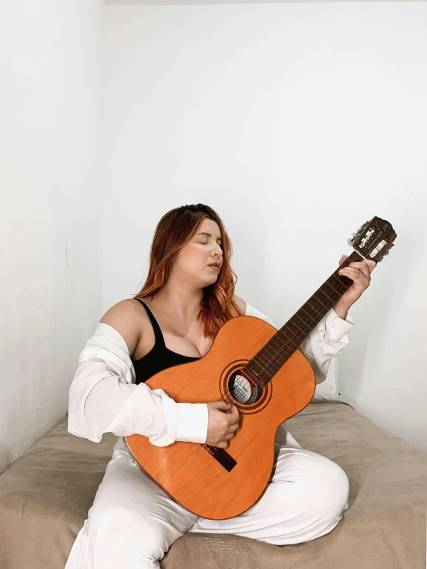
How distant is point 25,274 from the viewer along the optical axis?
1.90m

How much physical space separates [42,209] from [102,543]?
129cm

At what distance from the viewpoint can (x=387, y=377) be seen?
3.02m

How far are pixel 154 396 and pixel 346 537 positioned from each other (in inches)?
23.3

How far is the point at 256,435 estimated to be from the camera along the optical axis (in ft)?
4.46

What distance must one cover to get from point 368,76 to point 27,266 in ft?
7.06

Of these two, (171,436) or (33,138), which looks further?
(33,138)

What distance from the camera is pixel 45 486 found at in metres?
1.52

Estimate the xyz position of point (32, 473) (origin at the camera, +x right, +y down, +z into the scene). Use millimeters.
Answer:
(-549, 574, 1621)

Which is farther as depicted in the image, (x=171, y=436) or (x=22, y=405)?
(x=22, y=405)

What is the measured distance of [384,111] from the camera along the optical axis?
9.70 feet

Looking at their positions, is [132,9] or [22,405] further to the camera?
[132,9]

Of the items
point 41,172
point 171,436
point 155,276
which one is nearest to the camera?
point 171,436

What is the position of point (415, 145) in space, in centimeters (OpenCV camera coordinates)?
(112, -77, 295)

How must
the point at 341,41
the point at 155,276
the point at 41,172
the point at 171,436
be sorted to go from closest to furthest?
the point at 171,436
the point at 155,276
the point at 41,172
the point at 341,41

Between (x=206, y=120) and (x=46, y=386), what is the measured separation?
1707 millimetres

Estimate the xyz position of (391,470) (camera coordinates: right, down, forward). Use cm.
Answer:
(57, 59, 169)

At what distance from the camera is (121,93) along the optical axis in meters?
3.03

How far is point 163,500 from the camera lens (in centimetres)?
130

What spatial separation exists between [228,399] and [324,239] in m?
1.80

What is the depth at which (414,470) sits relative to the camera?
1.69m

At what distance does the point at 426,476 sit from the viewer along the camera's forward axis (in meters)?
1.63

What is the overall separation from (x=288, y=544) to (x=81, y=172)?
193 cm
